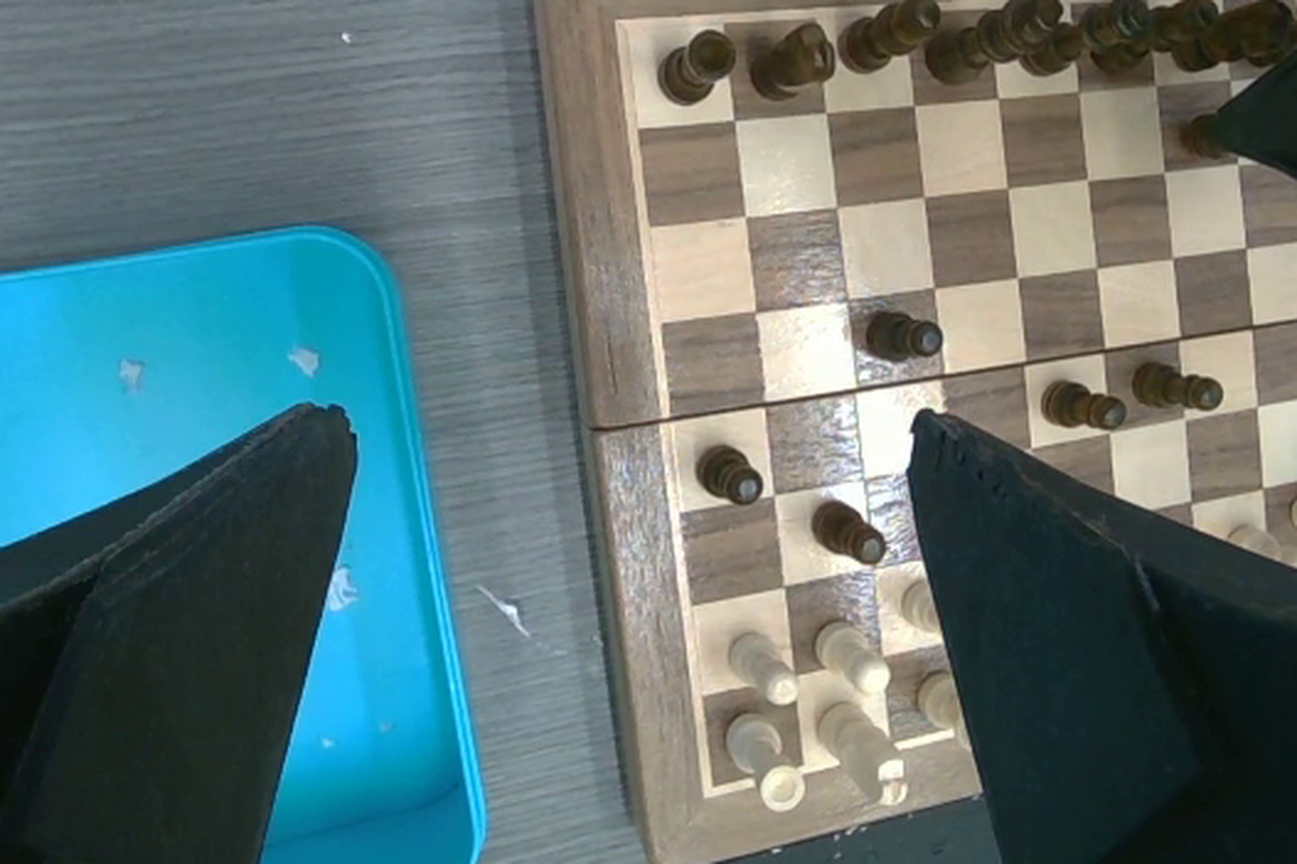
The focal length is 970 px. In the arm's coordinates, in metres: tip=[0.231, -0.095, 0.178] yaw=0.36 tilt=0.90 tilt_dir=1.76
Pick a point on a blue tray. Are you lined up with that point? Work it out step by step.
Blue tray: pixel (25, 397)
Going straight down, the gripper lands at: (524, 371)
Error right in the picture ≈ -0.144 m
Error up in the picture ≈ -0.006 m
Picture right, in the arm's axes = (cos(yaw), sin(yaw)) = (cos(0.36), sin(0.36)) = (0.936, 0.352)
Picture up, in the arm's axes = (-sin(yaw), cos(yaw)) = (-0.352, 0.936)
Move = error right * picture right + error up * picture up = -0.144 * (0.936, 0.352) + (-0.006) * (-0.352, 0.936) = (-0.133, -0.056) m
New position = tip + move = (0.231, -0.095) + (-0.133, -0.056) = (0.098, -0.151) m
Length of the move = sqrt((-0.133)^2 + (-0.056)^2) = 0.144 m
Lined up (within 0.02 m)? 0.144 >= 0.02, so no
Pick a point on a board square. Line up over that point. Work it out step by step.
Board square: pixel (798, 254)
Going straight down, the gripper lands at: (524, 371)
Error right in the picture ≈ 0.083 m
Error up in the picture ≈ 0.037 m
Picture right, in the arm's axes = (cos(yaw), sin(yaw)) = (cos(0.36), sin(0.36)) = (0.936, 0.352)
Picture up, in the arm's axes = (-sin(yaw), cos(yaw)) = (-0.352, 0.936)
Move = error right * picture right + error up * picture up = 0.083 * (0.936, 0.352) + 0.037 * (-0.352, 0.936) = (0.065, 0.064) m
New position = tip + move = (0.231, -0.095) + (0.065, 0.064) = (0.296, -0.031) m
Length of the move = sqrt(0.065^2 + 0.064^2) = 0.091 m
Lined up to begin with (within 0.02 m)? 0.091 >= 0.02, so no
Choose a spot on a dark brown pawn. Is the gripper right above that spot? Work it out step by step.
Dark brown pawn: pixel (840, 528)
Going straight down, the gripper lands at: (524, 371)
Error right in the picture ≈ 0.095 m
Error up in the picture ≈ -0.048 m
Picture right, in the arm's axes = (cos(yaw), sin(yaw)) = (cos(0.36), sin(0.36)) = (0.936, 0.352)
Picture up, in the arm's axes = (-sin(yaw), cos(yaw)) = (-0.352, 0.936)
Move = error right * picture right + error up * picture up = 0.095 * (0.936, 0.352) + (-0.048) * (-0.352, 0.936) = (0.106, -0.011) m
New position = tip + move = (0.231, -0.095) + (0.106, -0.011) = (0.337, -0.106) m
Length of the move = sqrt(0.106^2 + (-0.011)^2) = 0.107 m
Lined up (within 0.02 m)? 0.107 >= 0.02, so no
